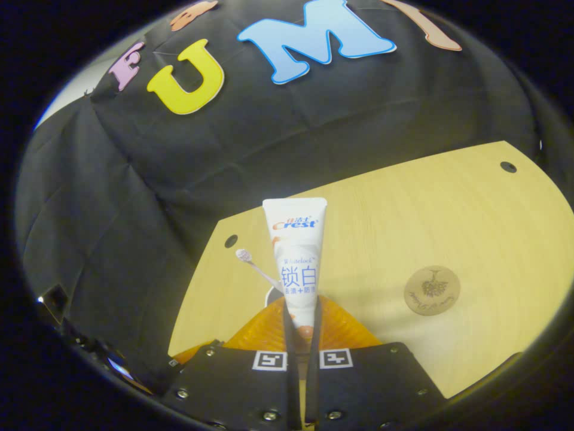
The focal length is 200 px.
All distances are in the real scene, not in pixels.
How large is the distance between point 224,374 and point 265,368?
0.017 m

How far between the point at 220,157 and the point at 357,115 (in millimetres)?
471

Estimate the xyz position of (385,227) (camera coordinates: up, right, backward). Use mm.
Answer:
(-22, 197, -357)

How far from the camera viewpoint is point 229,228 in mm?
726

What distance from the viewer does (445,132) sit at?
363 mm

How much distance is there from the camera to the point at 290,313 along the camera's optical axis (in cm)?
11.4

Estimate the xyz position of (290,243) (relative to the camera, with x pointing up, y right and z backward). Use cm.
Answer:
(-1.8, 0.2, -10.9)

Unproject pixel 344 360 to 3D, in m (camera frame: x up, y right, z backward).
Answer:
(-0.066, 0.023, -0.056)

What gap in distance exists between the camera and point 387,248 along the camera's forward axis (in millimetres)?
318

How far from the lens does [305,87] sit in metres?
0.410

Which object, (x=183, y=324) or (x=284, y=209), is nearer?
(x=284, y=209)

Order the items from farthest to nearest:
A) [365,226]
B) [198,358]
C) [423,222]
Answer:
[365,226] → [423,222] → [198,358]

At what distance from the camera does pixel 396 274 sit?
0.884 feet

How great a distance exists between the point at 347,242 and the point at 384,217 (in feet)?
0.335

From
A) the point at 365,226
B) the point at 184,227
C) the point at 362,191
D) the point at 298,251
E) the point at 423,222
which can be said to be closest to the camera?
the point at 298,251

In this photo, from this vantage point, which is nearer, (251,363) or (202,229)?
(251,363)

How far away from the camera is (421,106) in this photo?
34.3 centimetres

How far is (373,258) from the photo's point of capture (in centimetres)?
31.7

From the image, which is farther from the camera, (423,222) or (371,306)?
(423,222)

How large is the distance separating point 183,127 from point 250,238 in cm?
51.9

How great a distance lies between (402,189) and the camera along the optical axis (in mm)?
411

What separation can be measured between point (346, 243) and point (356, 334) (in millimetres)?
309

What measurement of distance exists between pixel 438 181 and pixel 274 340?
49.0 cm
